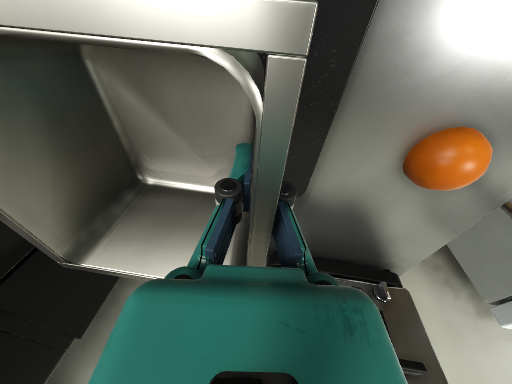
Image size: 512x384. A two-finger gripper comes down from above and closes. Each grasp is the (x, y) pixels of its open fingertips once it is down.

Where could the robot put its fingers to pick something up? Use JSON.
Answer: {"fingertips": [[400, 183], [496, 126]]}

